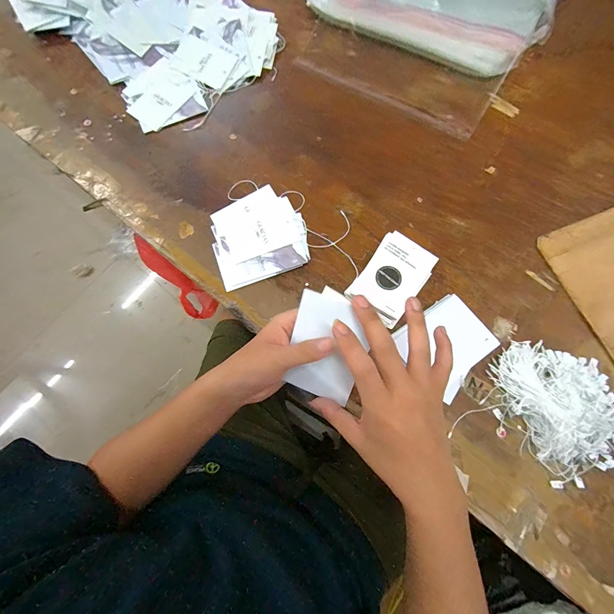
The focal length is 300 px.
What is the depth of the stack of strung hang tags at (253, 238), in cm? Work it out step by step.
Endpoints: (213, 251), (303, 220)
Actual size ≈ 12.5 cm
Size in the image = sqrt((303 - 213)^2 + (251 - 220)^2) = 95 px
Distance from the camera = focal length * actual size / size in the image = 300 * 12.5 / 95 = 39.5 cm
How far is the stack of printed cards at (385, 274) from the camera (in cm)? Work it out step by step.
Endpoints: (435, 255), (385, 325)
Actual size ≈ 10.3 cm
Size in the image = sqrt((435 - 385)^2 + (325 - 255)^2) = 86 px
Distance from the camera = focal length * actual size / size in the image = 300 * 10.3 / 86 = 35.9 cm
